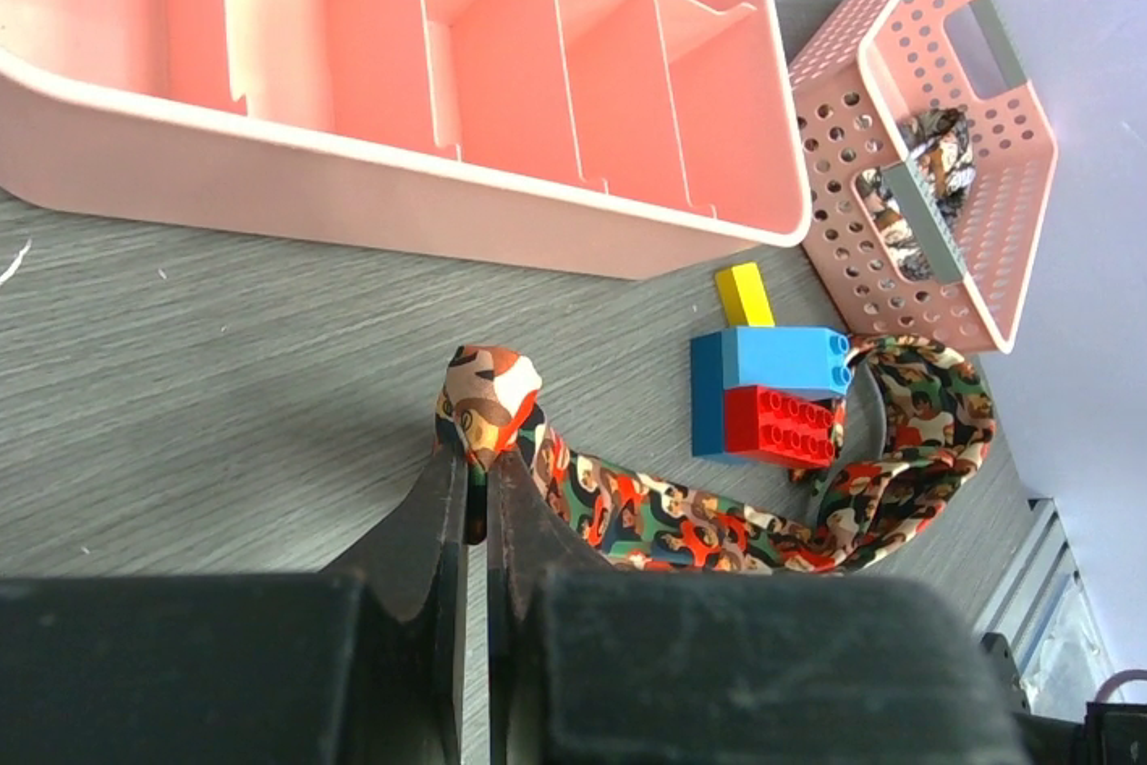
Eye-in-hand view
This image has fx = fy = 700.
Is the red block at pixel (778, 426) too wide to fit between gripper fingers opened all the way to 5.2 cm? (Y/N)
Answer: N.
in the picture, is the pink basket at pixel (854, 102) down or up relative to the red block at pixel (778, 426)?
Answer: Up.
